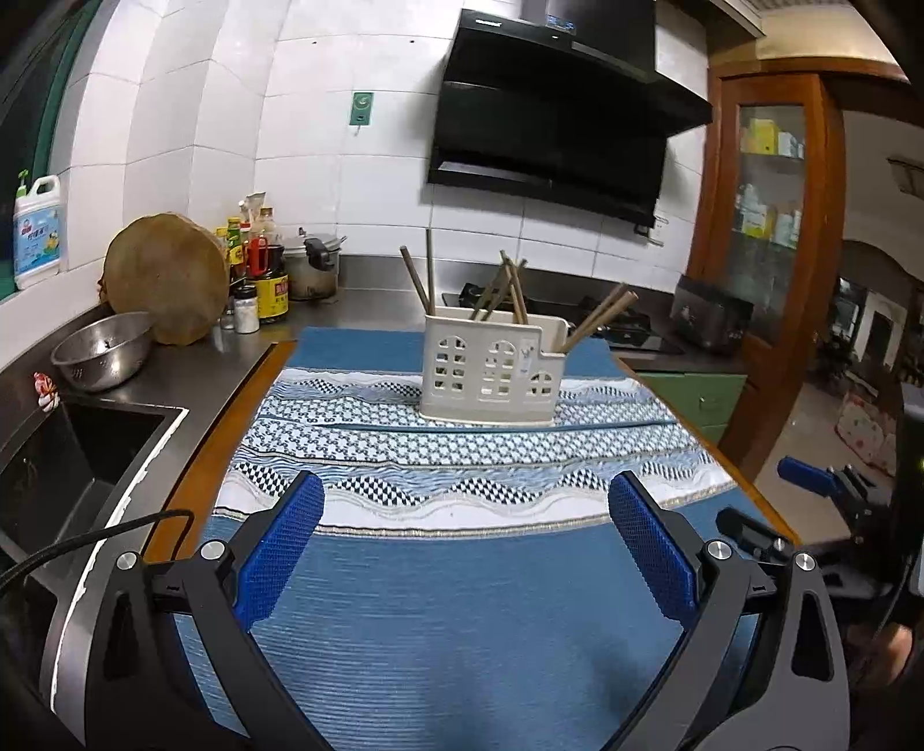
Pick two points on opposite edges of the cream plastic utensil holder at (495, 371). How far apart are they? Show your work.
Actual span ≈ 18.8 cm
Opposite edges: (423, 361), (563, 373)
Span in pixels = √((563 - 423)² + (373 - 361)²) = 141 px
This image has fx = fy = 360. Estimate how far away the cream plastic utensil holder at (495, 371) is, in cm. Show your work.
Distance = focal length × actual span / span in pixels = 360 × 18.8 / 141 = 48.0 cm
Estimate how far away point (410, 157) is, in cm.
103.8
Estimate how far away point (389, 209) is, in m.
1.110
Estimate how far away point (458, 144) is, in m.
0.980
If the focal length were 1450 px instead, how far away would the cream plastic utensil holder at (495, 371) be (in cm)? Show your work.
Distance = focal length × actual span / span in pixels = 1450 × 18.8 / 141 = 193.3 cm
